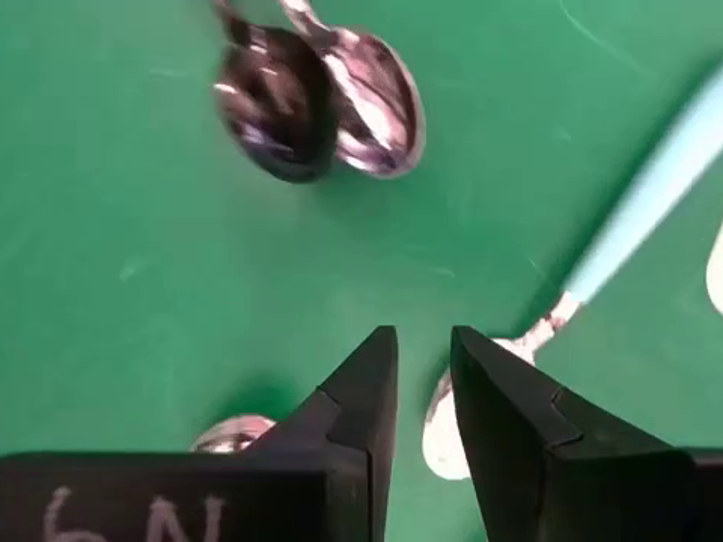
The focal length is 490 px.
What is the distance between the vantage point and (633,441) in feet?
0.194

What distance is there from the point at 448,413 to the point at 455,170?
0.300 feet

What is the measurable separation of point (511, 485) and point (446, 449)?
11.7 centimetres

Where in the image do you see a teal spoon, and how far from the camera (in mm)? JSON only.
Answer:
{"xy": [654, 173], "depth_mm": 171}

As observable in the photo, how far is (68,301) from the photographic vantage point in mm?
204

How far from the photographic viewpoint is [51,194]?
0.197m

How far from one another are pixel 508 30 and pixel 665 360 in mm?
144

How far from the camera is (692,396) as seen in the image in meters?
0.195

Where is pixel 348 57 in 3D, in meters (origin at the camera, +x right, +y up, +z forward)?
(-0.004, 0.073, 0.167)

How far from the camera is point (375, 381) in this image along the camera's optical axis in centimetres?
7.8

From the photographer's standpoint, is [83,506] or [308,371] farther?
[308,371]

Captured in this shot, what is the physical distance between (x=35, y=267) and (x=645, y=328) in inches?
9.69

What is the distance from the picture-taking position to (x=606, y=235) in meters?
0.177

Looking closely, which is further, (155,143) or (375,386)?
(155,143)

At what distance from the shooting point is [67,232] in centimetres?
19.9

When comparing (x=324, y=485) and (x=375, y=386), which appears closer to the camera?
(x=324, y=485)

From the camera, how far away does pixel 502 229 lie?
18.9 centimetres

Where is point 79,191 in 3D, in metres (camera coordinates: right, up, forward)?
(-0.110, 0.031, 0.196)
